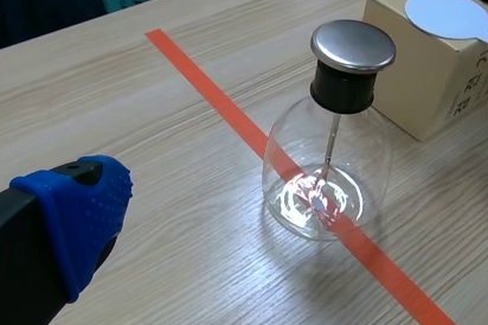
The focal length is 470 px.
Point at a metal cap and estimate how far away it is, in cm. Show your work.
Location: (354, 46)
Edges: (311, 43), (396, 50)
Size in pixels = sqrt((396 - 311)**2 + (50 - 43)**2) = 85 px
True size ~ 4.9 cm
Distance from the camera = focal length * true size / size in pixels = 470 * 4.9 / 85 = 27.1 cm
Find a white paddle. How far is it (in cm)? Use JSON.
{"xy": [447, 16], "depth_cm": 37.8}
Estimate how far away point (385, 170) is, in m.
0.337
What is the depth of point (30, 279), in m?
0.081
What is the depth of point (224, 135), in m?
0.424
